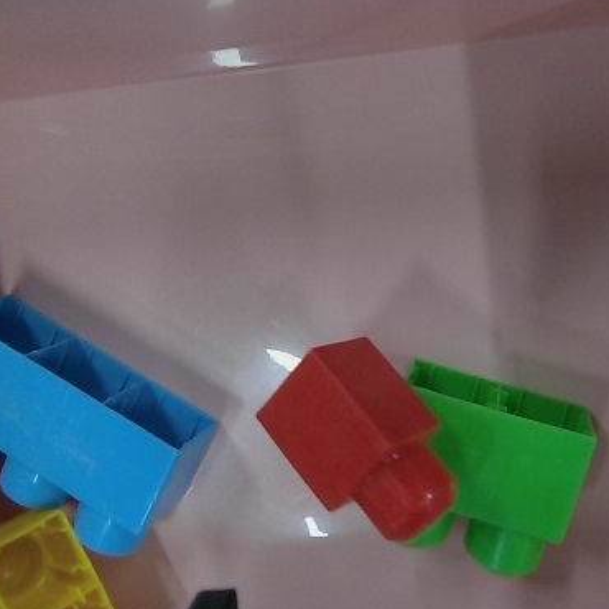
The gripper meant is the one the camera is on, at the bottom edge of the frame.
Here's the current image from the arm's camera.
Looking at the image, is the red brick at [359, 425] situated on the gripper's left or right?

Left.

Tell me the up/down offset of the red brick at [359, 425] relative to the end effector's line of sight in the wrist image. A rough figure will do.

Up: 27 mm.

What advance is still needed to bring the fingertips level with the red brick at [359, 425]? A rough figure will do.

45 mm.

